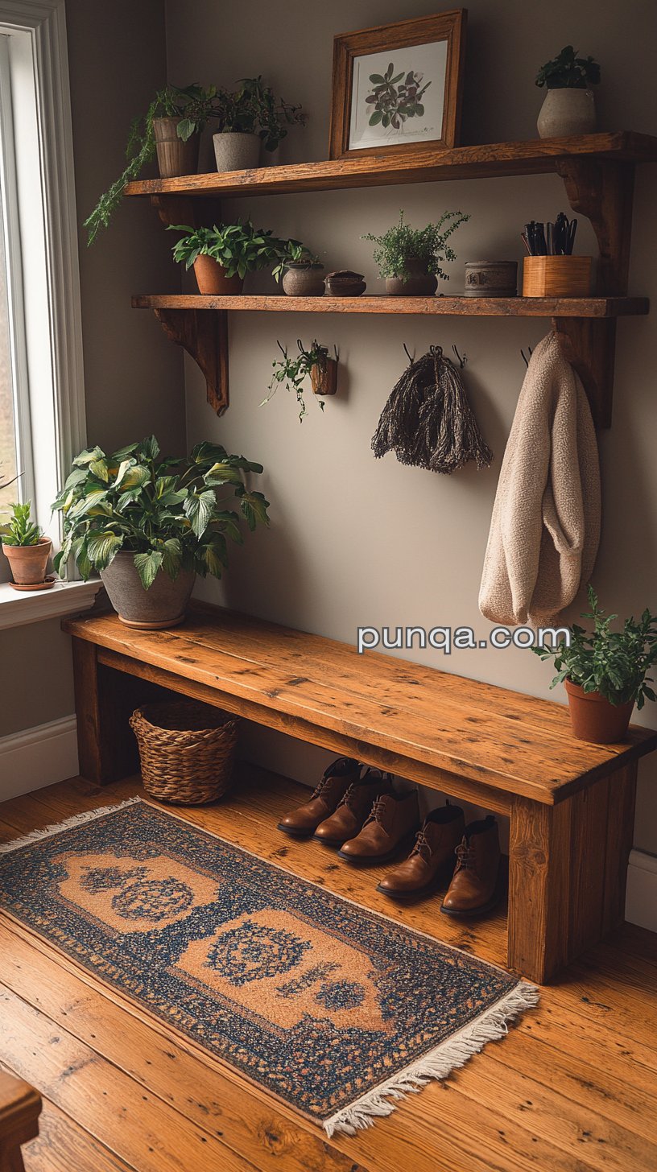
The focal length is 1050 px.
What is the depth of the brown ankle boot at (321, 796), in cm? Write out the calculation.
Edges: (356, 760), (290, 836)
Physical span across the line of sight ≈ 28.7 cm
Apparent span = sqrt((356 - 290)^2 + (836 - 760)^2) = 101 px
Distance = focal length * physical span / apparent span = 1050 * 28.7 / 101 = 298.4 cm
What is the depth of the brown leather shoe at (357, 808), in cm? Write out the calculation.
Edges: (383, 772), (325, 845)
Physical span across the line of sight ≈ 25.7 cm
Apparent span = sqrt((383 - 325)^2 + (845 - 772)^2) = 93 px
Distance = focal length * physical span / apparent span = 1050 * 25.7 / 93 = 290.2 cm
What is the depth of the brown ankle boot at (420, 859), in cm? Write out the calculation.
Edges: (458, 806), (393, 898)
Physical span across the line of sight ≈ 28.8 cm
Apparent span = sqrt((458 - 393)^2 + (898 - 806)^2) = 113 px
Distance = focal length * physical span / apparent span = 1050 * 28.8 / 113 = 267.6 cm
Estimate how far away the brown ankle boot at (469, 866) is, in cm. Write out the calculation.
Edges: (492, 816), (464, 916)
Physical span across the line of sight ≈ 25.8 cm
Apparent span = sqrt((492 - 464)^2 + (916 - 816)^2) = 104 px
Distance = focal length * physical span / apparent span = 1050 * 25.8 / 104 = 260.5 cm
